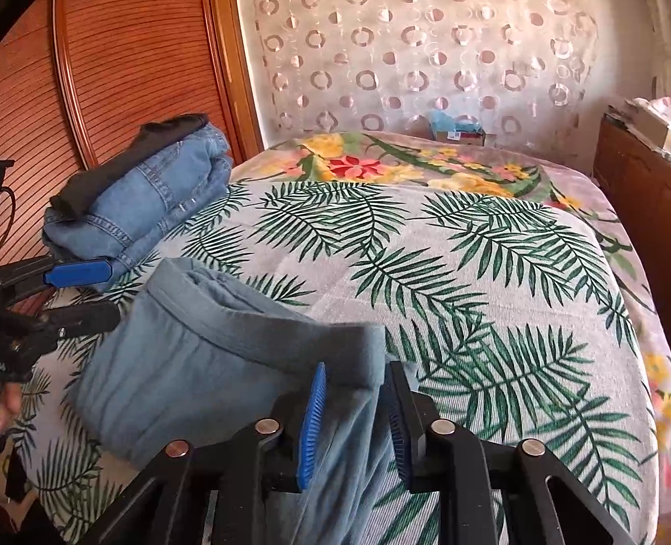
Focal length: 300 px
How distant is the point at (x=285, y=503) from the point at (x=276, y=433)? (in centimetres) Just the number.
6.2
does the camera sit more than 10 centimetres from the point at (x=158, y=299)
yes
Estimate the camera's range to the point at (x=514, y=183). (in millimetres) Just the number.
870
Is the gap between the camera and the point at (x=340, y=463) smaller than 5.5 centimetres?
no
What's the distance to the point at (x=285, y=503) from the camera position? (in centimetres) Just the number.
10.0
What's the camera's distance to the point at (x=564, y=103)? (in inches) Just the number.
46.8
